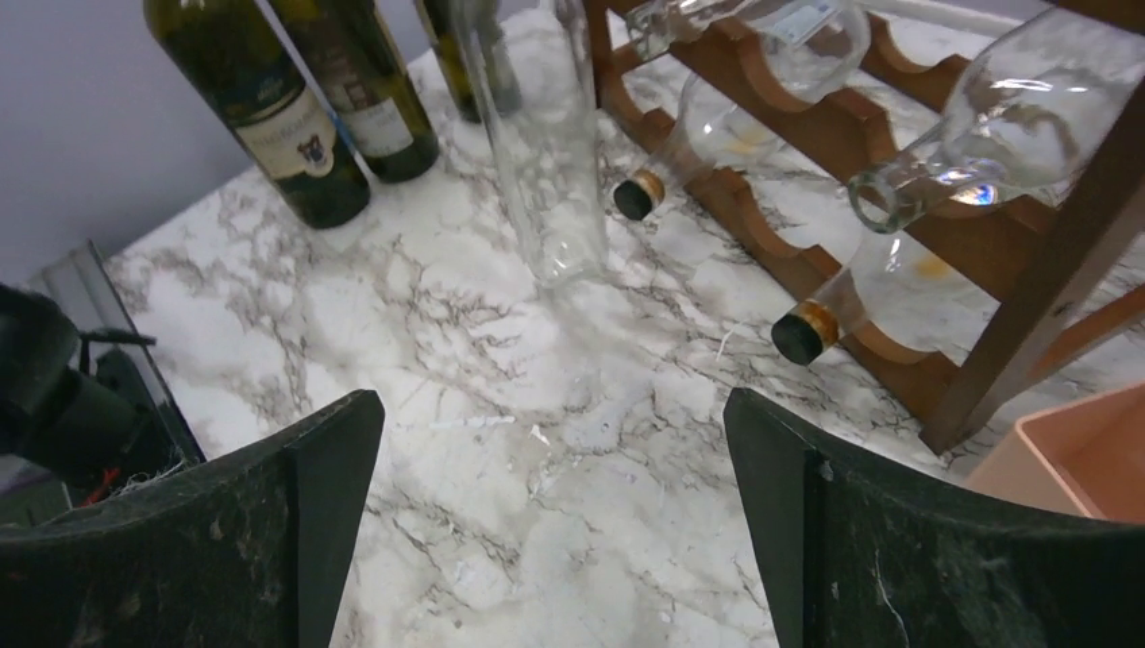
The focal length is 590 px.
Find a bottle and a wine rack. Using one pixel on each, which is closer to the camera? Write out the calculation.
Bottle: pixel (216, 39), depth ≈ 40.2 cm
Wine rack: pixel (1036, 253), depth ≈ 20.3 cm
Compare the depths: 20.3 < 40.2
Closer to the camera: wine rack
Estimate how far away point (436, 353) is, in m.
0.428
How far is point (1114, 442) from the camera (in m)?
0.262
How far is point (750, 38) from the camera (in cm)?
31.9
